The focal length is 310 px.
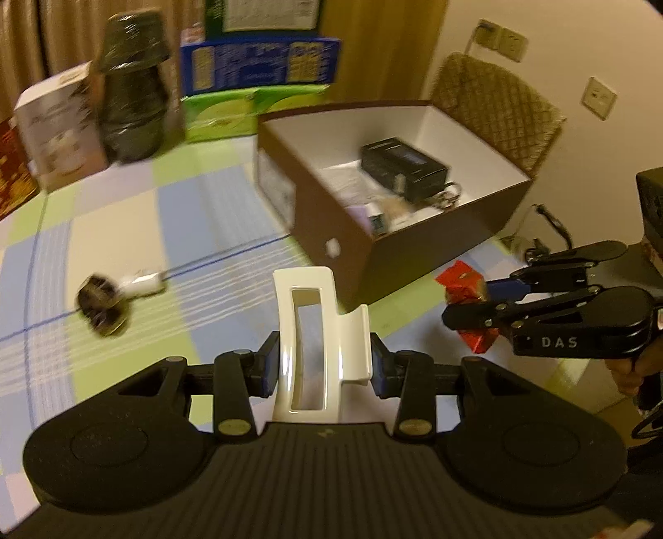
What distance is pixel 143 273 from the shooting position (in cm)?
29.4

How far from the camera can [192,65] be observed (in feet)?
1.259

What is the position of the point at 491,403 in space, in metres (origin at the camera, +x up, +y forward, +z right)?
(-0.035, 0.064, 0.042)

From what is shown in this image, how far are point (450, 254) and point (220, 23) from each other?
48.5cm

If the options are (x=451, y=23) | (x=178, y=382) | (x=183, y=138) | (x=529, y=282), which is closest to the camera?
(x=178, y=382)

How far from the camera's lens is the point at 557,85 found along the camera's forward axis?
544 millimetres

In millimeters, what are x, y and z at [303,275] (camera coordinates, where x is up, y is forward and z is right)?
(-6, 158, -11)

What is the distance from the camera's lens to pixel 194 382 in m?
0.088

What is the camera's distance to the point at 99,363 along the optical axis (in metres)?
0.242

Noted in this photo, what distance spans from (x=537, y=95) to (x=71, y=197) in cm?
104.8

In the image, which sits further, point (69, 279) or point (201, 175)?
point (201, 175)

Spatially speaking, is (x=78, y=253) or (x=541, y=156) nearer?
(x=78, y=253)

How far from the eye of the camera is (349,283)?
294 millimetres

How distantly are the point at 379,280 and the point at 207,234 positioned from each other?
220 mm

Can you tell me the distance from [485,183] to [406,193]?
16.3 centimetres

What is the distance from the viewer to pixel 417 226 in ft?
0.852

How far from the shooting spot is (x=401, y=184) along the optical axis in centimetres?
42.8

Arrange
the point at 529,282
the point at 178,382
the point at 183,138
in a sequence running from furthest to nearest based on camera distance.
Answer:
the point at 183,138, the point at 529,282, the point at 178,382

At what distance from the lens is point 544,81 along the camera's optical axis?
0.571 m

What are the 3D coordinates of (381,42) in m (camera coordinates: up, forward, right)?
(0.633, 0.707, 0.160)

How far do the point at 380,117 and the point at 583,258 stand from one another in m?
0.389

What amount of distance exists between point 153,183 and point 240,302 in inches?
10.35
